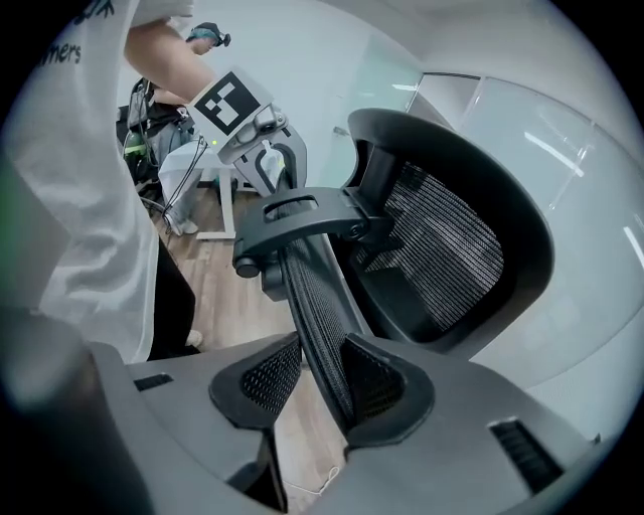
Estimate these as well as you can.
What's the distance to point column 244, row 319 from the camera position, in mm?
approximately 776 mm
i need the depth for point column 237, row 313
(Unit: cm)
approximately 78.4 cm
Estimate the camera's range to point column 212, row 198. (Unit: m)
approximately 1.351 m
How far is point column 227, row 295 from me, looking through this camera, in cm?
approximately 82.7 cm
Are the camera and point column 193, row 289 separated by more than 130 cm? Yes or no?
no
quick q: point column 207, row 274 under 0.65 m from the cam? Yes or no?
no
